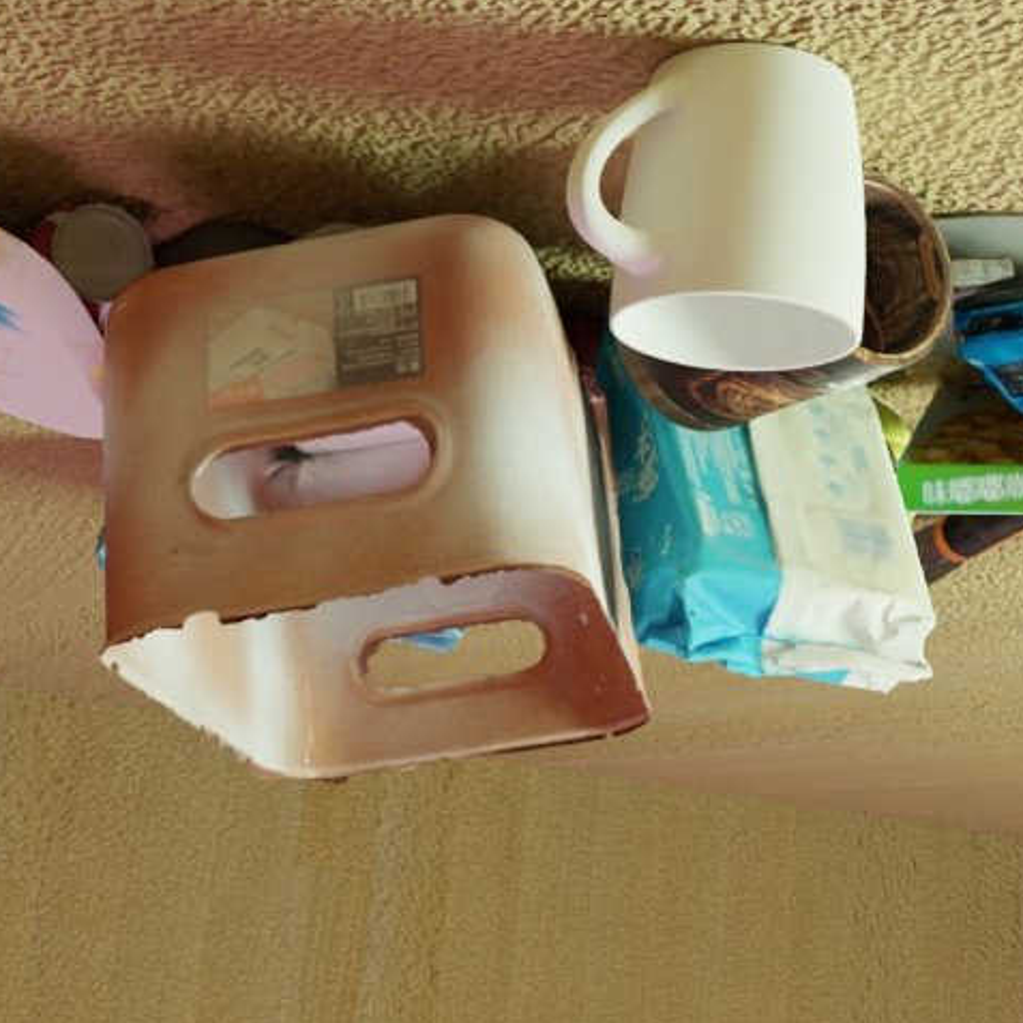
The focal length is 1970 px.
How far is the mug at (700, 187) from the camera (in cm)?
63.9
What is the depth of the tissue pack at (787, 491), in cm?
82.0
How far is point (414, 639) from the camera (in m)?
1.215
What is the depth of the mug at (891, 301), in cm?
76.0
